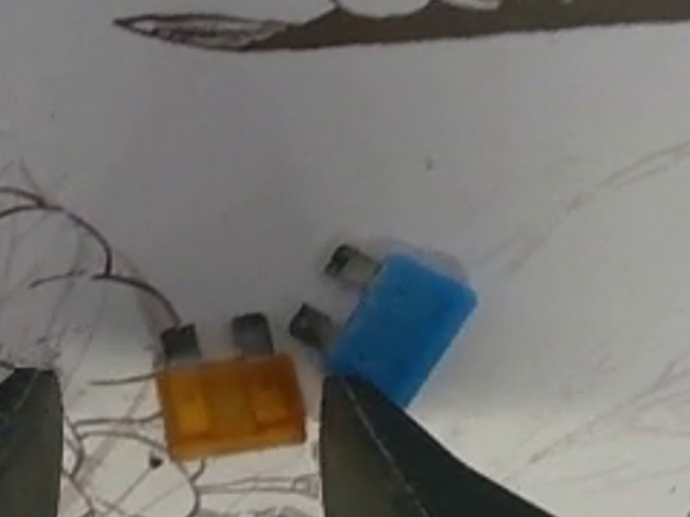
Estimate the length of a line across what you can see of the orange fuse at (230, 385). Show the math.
Physical span ≈ 1.9 cm
Endpoints: (159, 398), (298, 374)
Apparent span = √((298 − 159)² + (398 − 374)²) = 141 px
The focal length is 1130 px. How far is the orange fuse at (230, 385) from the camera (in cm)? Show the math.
Distance = focal length × physical span ÷ apparent span = 1130 × 1.9 ÷ 141 = 15.2 cm
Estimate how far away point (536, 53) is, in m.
0.136
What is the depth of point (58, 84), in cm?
14.0
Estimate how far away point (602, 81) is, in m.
0.137
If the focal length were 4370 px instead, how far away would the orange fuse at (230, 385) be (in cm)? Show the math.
Distance = focal length × physical span ÷ apparent span = 4370 × 1.9 ÷ 141 = 58.9 cm
